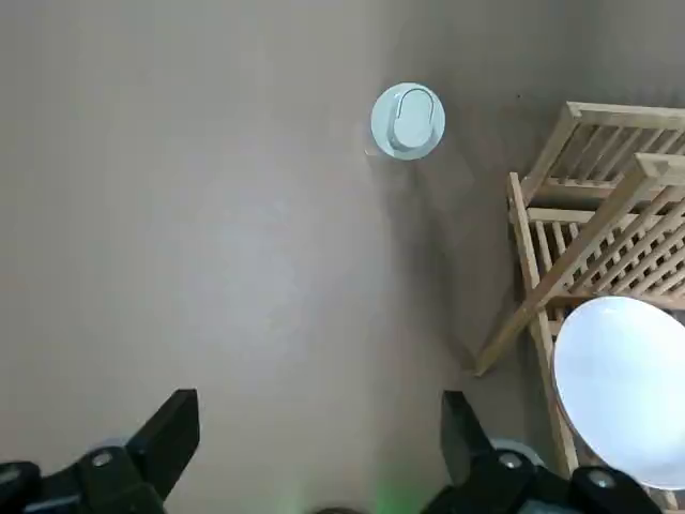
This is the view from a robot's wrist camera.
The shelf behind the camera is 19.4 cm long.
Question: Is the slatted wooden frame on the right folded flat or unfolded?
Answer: The wooden frame is unfolded.

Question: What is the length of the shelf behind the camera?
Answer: The shelf is 19.4 cm long.

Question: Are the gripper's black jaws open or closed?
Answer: Open, with a wide gap

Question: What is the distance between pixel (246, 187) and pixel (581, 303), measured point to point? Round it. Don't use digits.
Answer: Forty-four centimetres

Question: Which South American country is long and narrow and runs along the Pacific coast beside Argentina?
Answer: Chile

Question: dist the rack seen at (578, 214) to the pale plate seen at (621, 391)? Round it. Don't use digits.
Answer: Twenty-three centimetres

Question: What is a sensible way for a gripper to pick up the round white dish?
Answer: Grip it gently by the rim

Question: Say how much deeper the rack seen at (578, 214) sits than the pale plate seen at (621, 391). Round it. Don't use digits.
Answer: Eleven centimetres

